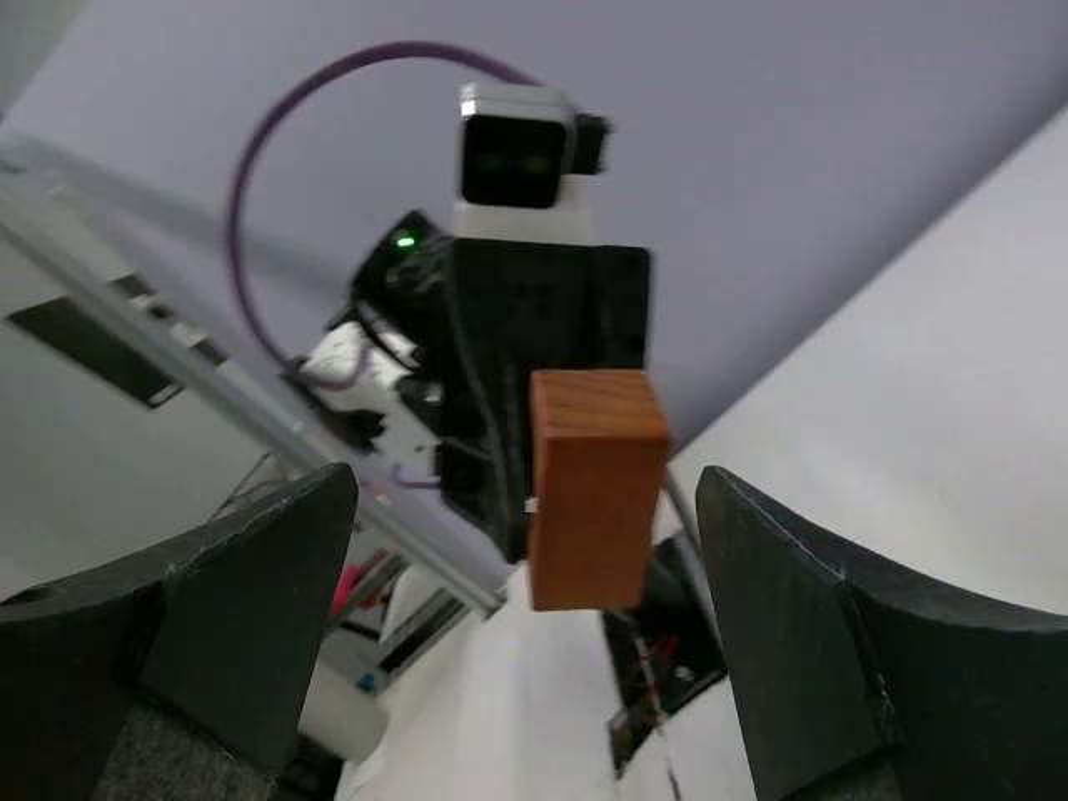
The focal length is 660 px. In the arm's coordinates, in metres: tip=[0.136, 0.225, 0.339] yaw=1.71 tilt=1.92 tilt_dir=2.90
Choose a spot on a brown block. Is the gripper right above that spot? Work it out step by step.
Brown block: pixel (598, 426)
Where the gripper would land: (540, 495)
Gap right in the image ≈ 0.020 m
Gap up in the image ≈ 0.005 m
Image right, in the arm's axes = (cos(yaw), sin(yaw)) = (cos(1.71), sin(1.71)) = (-0.139, 0.990)
Image up, in the arm's axes = (-sin(yaw), cos(yaw)) = (-0.990, -0.139)
Move = gap right × image right + gap up × image up = 0.020 × (-0.139, 0.990) + 0.005 × (-0.990, -0.139) = (-0.008, 0.019) m
Target = tip + move = (0.136, 0.225) + (-0.008, 0.019) = (0.128, 0.244) m
Distance to move = √((-0.008)² + 0.019²) = 0.021 m
Lined up (within 0.02 m)? 0.021 ≥ 0.02, so no
